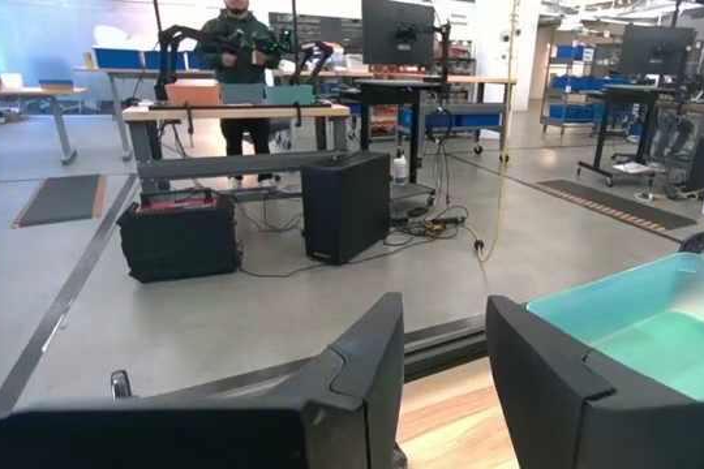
Question: Can you see if the teal tray at pixel (677,325) is left of the fingertips?
a: Yes
b: No
Answer: b

Question: What is the forward (approach-axis) distance from the jaw tips to the teal tray at pixel (677,325)?
a: 28.2 centimeters
b: 55.7 centimeters
Answer: a

